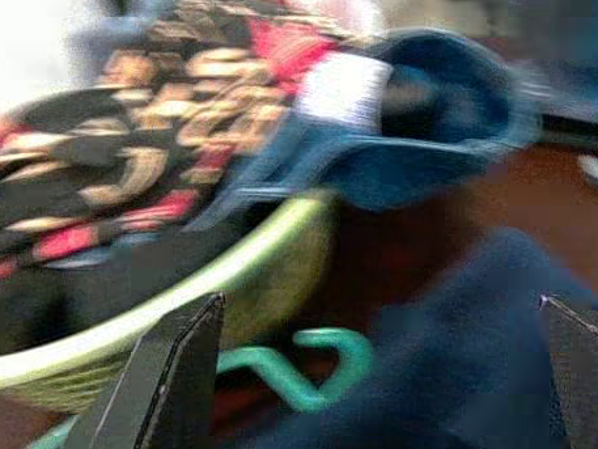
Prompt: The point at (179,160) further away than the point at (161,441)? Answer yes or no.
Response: yes

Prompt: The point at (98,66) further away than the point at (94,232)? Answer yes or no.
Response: yes

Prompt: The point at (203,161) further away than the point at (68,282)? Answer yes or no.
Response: yes

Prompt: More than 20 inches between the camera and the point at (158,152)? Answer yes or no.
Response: no

